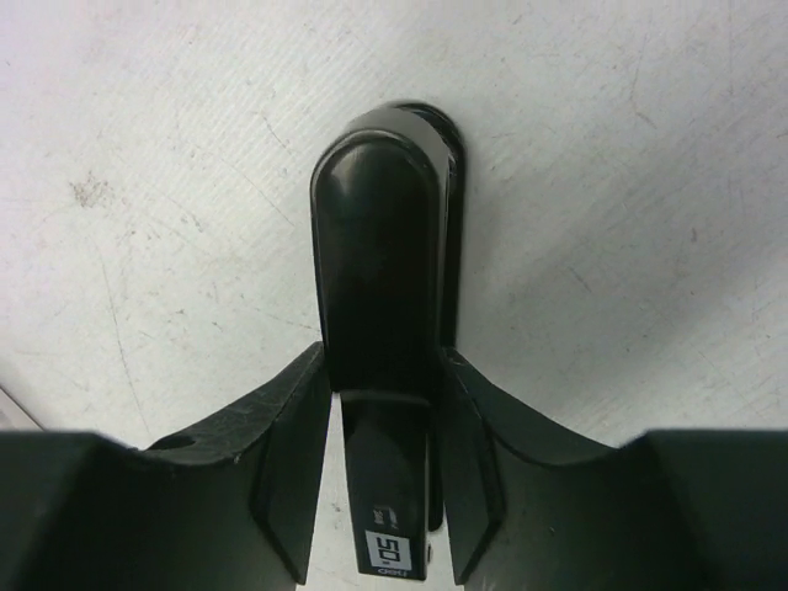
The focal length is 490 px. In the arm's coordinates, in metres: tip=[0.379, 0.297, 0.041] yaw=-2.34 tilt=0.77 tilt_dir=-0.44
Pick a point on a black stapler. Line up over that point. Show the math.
Black stapler: at (376, 283)
Where the gripper would land: (382, 354)
Gap right in the picture ≈ 0.008 m
Gap up in the picture ≈ 0.026 m
Picture right, in the arm's axes = (cos(yaw), sin(yaw)) = (cos(-2.34), sin(-2.34)) = (-0.696, -0.718)
Picture up, in the arm's axes = (-sin(yaw), cos(yaw)) = (0.718, -0.696)
Move = gap right × picture right + gap up × picture up = 0.008 × (-0.696, -0.718) + 0.026 × (0.718, -0.696) = (0.013, -0.024) m
New position = tip + move = (0.379, 0.297) + (0.013, -0.024) = (0.392, 0.273) m
Distance to move = √(0.013² + (-0.024)²) = 0.027 m
Lined up before the move (within 0.02 m)? 0.027 ≥ 0.02, so no
